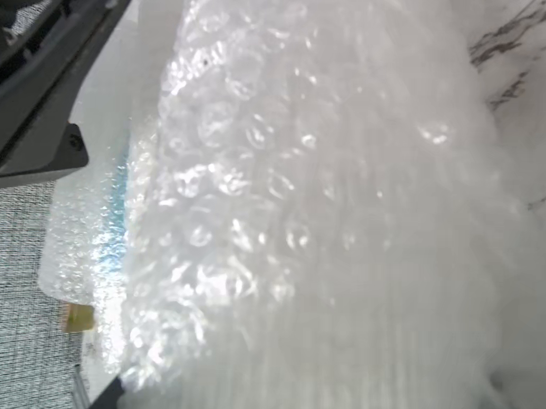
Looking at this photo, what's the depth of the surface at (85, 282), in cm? 32.0 cm
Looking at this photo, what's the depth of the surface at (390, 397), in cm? 6.8 cm
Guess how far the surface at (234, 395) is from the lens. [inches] 2.8 in
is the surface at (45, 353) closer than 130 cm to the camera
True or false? true
